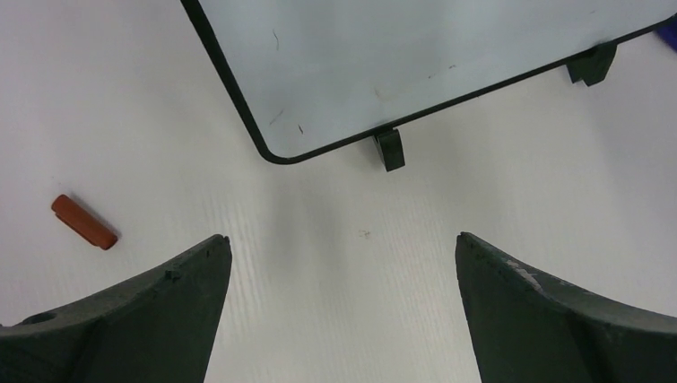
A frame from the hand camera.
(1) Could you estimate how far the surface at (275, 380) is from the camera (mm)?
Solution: 256 millimeters.
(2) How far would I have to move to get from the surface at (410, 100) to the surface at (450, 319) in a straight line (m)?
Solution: Just about 0.152 meters.
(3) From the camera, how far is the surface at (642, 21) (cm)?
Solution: Approximately 24.4 centimeters.
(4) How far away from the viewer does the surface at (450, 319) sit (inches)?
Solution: About 10.5 inches.
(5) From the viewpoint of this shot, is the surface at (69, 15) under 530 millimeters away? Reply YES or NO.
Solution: YES
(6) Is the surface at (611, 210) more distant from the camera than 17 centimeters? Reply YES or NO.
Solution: YES
